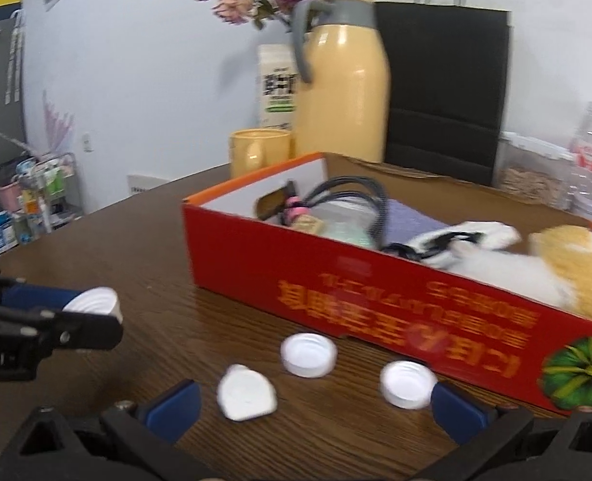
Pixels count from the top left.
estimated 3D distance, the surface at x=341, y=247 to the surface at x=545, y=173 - 43.2 cm.
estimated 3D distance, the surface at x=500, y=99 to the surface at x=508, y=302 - 44.0 cm.
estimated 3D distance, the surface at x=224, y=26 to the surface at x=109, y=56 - 65.8 cm.
